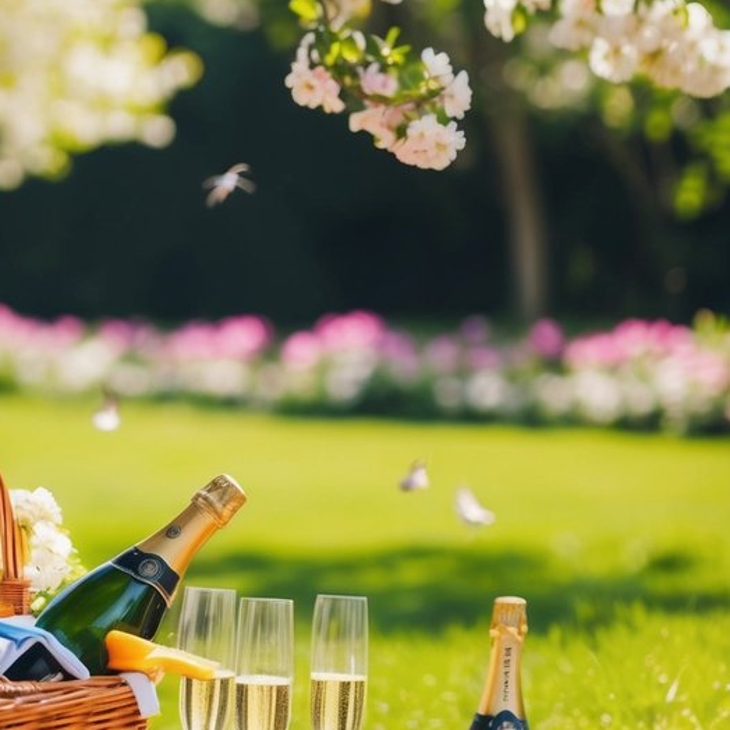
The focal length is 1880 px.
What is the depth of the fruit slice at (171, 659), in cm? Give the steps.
Edge pixels: (105, 647), (226, 674)
Real size ≈ 18.7 cm
Size in pixels = √((226 − 105)² + (674 − 647)²) = 124 px
Depth = focal length × real size / size in pixels = 1880 × 18.7 / 124 = 283.5 cm
